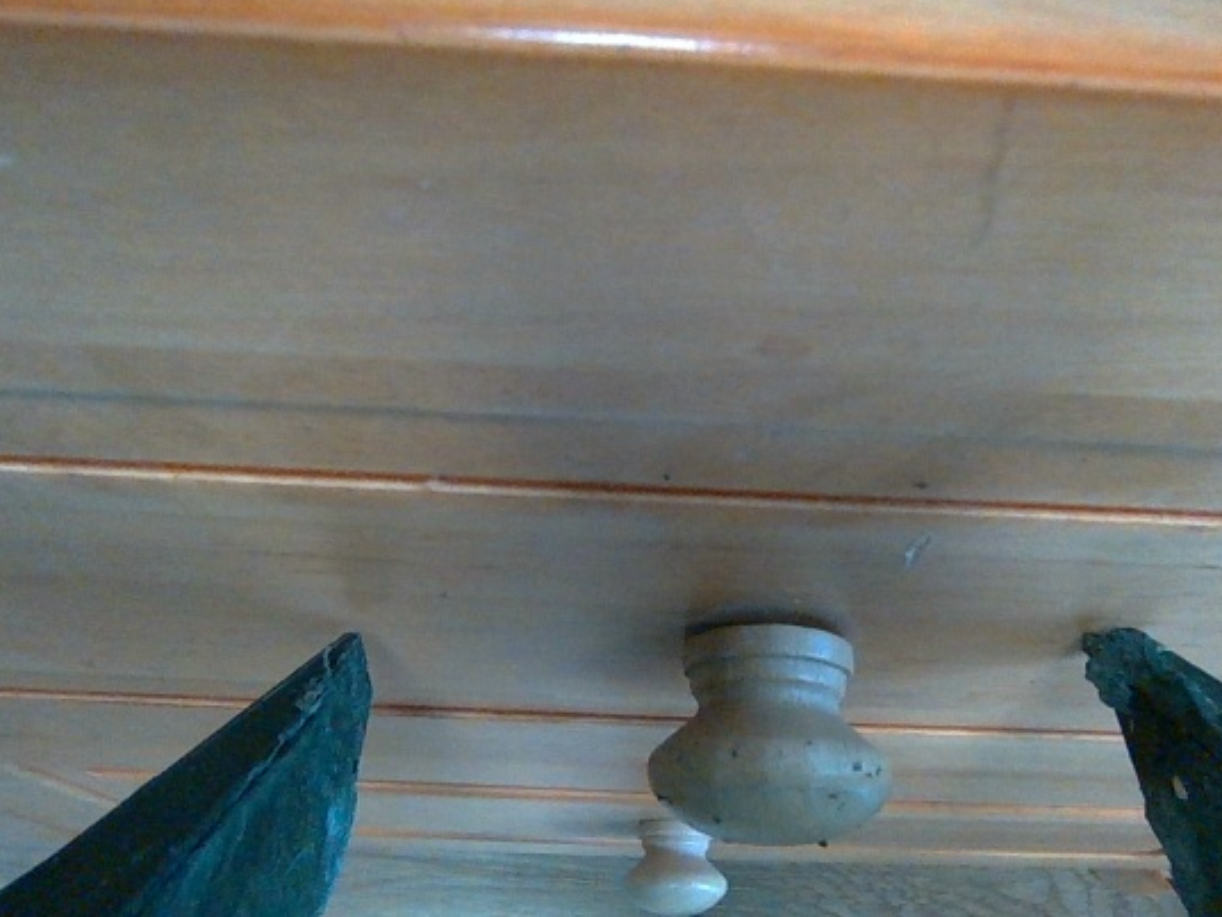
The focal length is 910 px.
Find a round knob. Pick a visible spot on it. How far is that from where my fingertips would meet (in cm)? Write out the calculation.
Where the fingertips would meet: at (723, 658), depth ~ 10.0 cm
Round knob: at (674, 881), depth ~ 21.6 cm
Ahead = object depth - fingertip depth = 21.6 - 10.0 = 11.6 cm
Right of the fingertips ~ -0.2 cm
Down from the fingertips ~ 8.0 cm
Distance = sqrt(ahead**2 + right**2 + down**2) = sqrt(11.6**2 + (-0.2)**2 + 8.0**2) = 14.1 cm
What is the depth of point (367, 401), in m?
0.063
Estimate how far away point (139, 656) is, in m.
0.111
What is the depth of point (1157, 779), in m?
0.088
